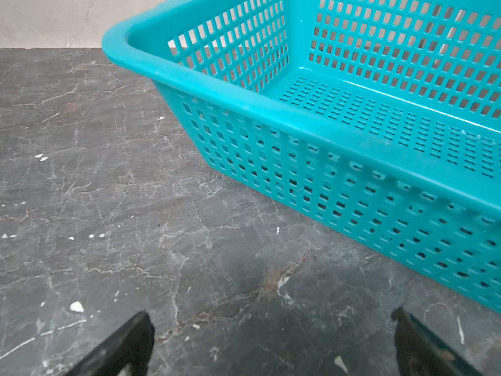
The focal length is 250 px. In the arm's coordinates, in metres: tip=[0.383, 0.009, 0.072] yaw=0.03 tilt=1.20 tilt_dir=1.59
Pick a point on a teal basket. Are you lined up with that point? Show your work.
Teal basket: at (430, 112)
Going straight down, the gripper lands at: (274, 354)
Gap right in the picture ≈ 0.174 m
Gap up in the picture ≈ 0.219 m
Picture right, in the arm's axes = (cos(yaw), sin(yaw)) = (cos(0.03), sin(0.03)) = (1.000, 0.030)
Picture up, in the arm's axes = (-sin(yaw), cos(yaw)) = (-0.030, 1.000)
Move = gap right × picture right + gap up × picture up = 0.174 × (1.000, 0.030) + 0.219 × (-0.030, 1.000) = (0.167, 0.224) m
Target = tip + move = (0.383, 0.009) + (0.167, 0.224) = (0.550, 0.233) m
Distance to move = √(0.167² + 0.224²) = 0.279 m
Lined up (within 0.02 m)? 0.279 ≥ 0.02, so no
